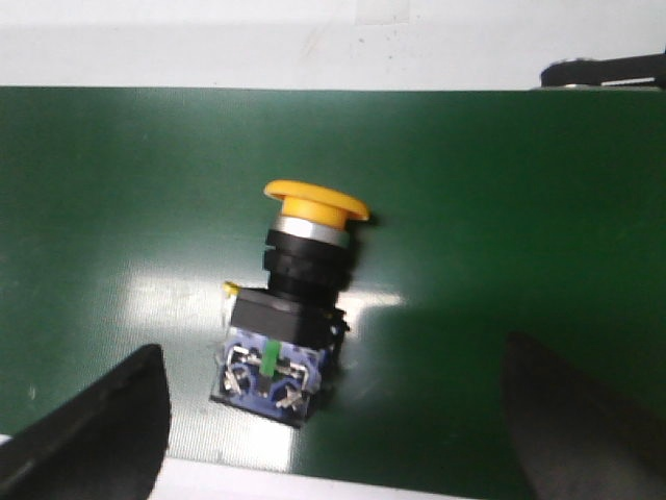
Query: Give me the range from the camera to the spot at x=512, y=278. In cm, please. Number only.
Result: 19.1
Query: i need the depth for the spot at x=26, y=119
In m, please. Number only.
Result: 0.237
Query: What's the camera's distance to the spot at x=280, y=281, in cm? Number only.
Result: 17.8
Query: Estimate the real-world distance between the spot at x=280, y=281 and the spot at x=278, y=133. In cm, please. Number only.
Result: 7.0
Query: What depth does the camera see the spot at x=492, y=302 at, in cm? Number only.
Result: 19.0
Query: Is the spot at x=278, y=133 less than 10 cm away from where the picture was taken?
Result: No
